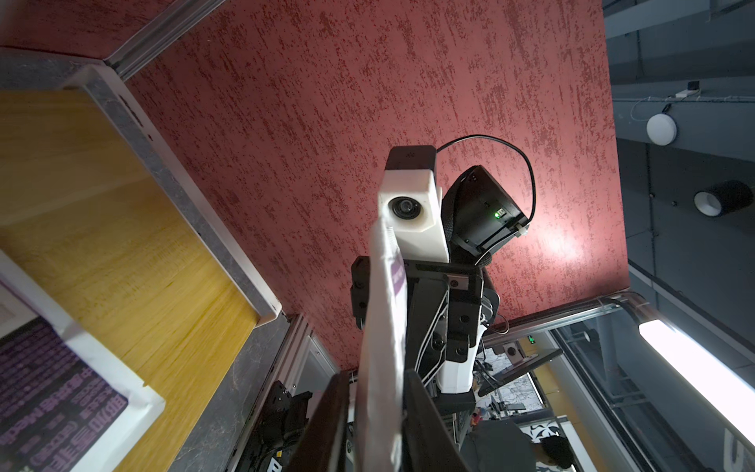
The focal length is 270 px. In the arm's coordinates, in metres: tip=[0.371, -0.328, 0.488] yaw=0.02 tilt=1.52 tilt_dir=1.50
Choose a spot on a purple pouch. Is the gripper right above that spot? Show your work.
Purple pouch: pixel (383, 310)
Where the gripper would land: (130, 458)
Error right in the image ≈ -0.016 m (as if seen from straight overhead; perspective puts the point's pixel right of the landing spot)
Error up in the image ≈ 0.015 m
Image right, in the arm's axes = (cos(yaw), sin(yaw)) = (cos(0.02), sin(0.02)) = (1.000, 0.020)
Image up, in the arm's axes = (-sin(yaw), cos(yaw)) = (-0.020, 1.000)
Move = error right × image right + error up × image up = -0.016 × (1.000, 0.020) + 0.015 × (-0.020, 1.000) = (-0.016, 0.015) m
Goal = tip + move = (0.371, -0.328) + (-0.016, 0.015) = (0.355, -0.313) m
Distance to move = √((-0.016)² + 0.015²) = 0.022 m
Lined up (within 0.02 m)? 0.022 ≥ 0.02, so no
